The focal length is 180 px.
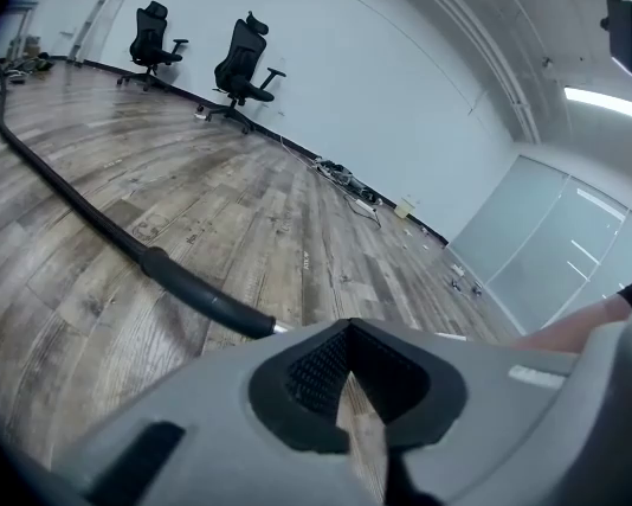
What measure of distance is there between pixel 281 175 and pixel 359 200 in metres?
0.86

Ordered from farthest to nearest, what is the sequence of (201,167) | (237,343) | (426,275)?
(426,275) > (201,167) > (237,343)

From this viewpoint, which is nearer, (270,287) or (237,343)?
(237,343)

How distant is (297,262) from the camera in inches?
23.11

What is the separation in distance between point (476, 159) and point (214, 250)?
366.8 cm

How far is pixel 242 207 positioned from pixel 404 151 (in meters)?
2.47

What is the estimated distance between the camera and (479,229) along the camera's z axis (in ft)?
7.90

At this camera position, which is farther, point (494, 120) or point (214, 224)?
point (494, 120)

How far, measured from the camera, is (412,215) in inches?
107.90

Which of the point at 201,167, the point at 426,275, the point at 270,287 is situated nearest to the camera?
the point at 270,287

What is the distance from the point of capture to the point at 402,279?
2.827 feet

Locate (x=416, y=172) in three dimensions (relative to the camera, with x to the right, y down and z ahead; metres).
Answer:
(1.512, -1.224, 2.285)

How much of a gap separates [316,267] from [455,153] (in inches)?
119.61

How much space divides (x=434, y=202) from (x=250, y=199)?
3027 millimetres

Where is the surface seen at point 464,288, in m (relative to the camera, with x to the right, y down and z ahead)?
(1.409, 0.386, 1.373)

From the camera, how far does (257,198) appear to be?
2.493 feet

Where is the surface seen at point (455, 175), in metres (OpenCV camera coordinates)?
(2.292, -1.253, 2.252)

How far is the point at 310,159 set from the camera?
2136mm

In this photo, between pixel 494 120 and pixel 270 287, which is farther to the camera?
pixel 494 120

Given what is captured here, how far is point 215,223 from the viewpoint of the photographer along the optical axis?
1.723ft

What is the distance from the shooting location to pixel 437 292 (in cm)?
96.4

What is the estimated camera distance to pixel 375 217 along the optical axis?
1.56 metres

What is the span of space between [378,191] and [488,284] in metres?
2.33
